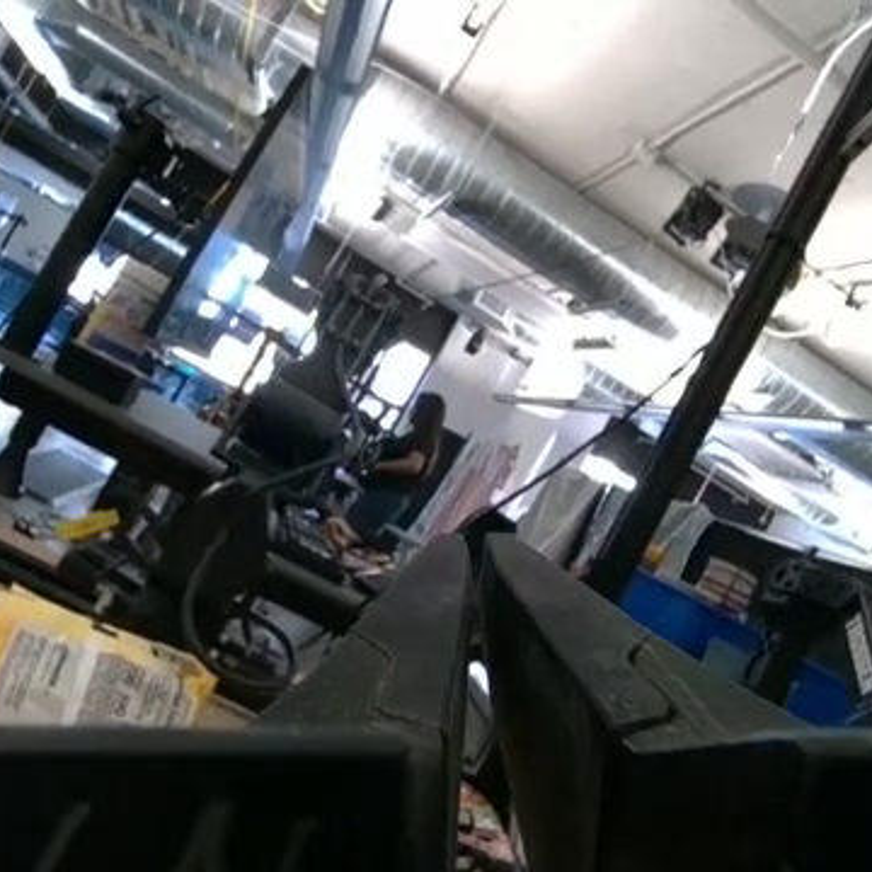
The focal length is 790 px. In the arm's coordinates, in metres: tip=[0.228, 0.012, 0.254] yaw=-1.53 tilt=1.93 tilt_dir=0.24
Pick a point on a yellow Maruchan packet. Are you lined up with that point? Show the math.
Yellow Maruchan packet: pixel (73, 674)
Going straight down, the gripper lands: below the image
Offset right in the image ≈ -0.114 m
Offset up in the image ≈ 0.264 m
Image right, in the arm's axes = (cos(yaw), sin(yaw)) = (cos(-1.53), sin(-1.53)) = (0.041, -0.999)
Image up, in the arm's axes = (-sin(yaw), cos(yaw)) = (0.999, 0.041)
Move = offset right × image right + offset up × image up = -0.114 × (0.041, -0.999) + 0.264 × (0.999, 0.041) = (0.259, 0.125) m
Goal = tip + move = (0.228, 0.012) + (0.259, 0.125) = (0.487, 0.137) m
Length of the move = √(0.259² + 0.125²) = 0.288 m
Lined up (within 0.02 m)? 0.288 ≥ 0.02, so no
